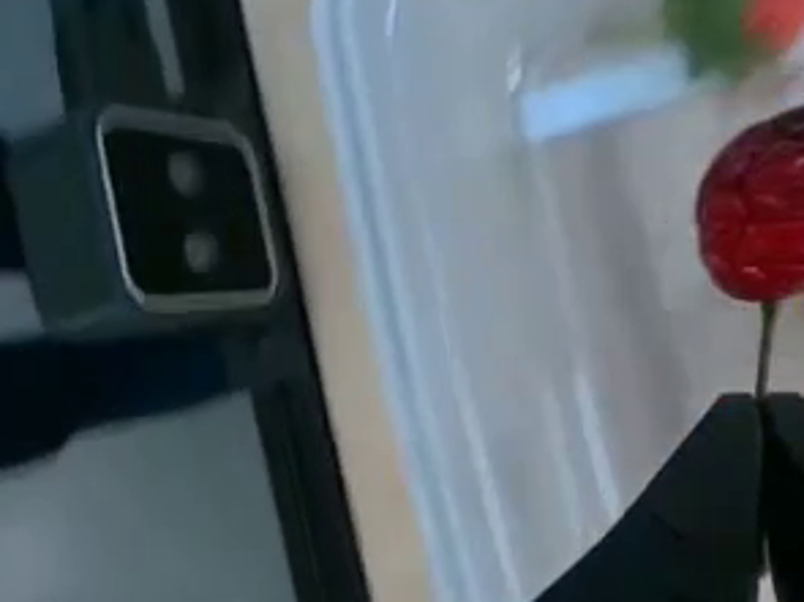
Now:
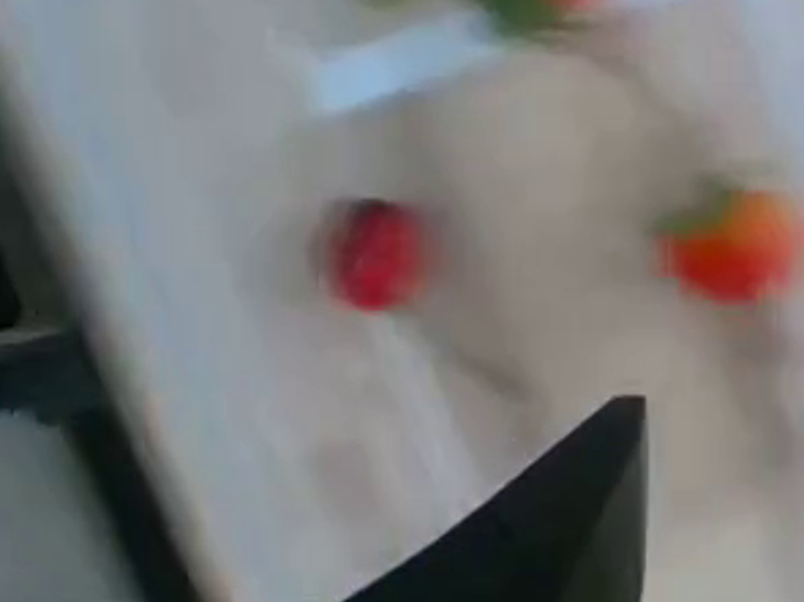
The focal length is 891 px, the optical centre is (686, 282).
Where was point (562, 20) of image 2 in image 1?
[760, 65]
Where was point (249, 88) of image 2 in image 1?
[469, 109]
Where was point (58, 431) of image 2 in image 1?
[253, 399]
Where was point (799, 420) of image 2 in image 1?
out of view
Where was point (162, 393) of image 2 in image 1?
[349, 373]
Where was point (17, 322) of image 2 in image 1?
[249, 288]
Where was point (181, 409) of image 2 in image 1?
[363, 390]
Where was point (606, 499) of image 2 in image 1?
on the gripper
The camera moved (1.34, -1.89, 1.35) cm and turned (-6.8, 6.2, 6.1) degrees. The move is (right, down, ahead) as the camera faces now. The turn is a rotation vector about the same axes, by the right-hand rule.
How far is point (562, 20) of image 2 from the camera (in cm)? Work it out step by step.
Same point in image 1: (760, 65)
Lens distortion: small
Corrected for the turn = (760, 65) rotated by (6.8, -6.2, -6.1) degrees = (634, -52)
Disparity in x = 634 − 562 = 72 px
Pixels from centre = 634 − 686 = -52 px
Depth = (focal length × move right − pixels from centre × move ahead) ÷ disparity = (891 × 1.34 − (-52) × 1.35) ÷ 72 = (1193.94 − (-70.2)) ÷ 72 = 1264.14 ÷ 72 = 17.6 cm
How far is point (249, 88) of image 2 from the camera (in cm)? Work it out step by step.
Same point in image 1: (469, 109)
Lens distortion: small
Corrected for the turn = (469, 109) rotated by (6.8, -6.2, -6.1) degrees = (331, 19)
Disparity in x = 331 − 249 = 82 px
Pixels from centre = 331 − 686 = -355 px
Depth = (focal length × move right − pixels from centre × move ahead) ÷ disparity = (891 × 1.34 − (-355) × 1.35) ÷ 82 = (1193.94 − (-479.25)) ÷ 82 = 1673.19 ÷ 82 = 20.4 cm
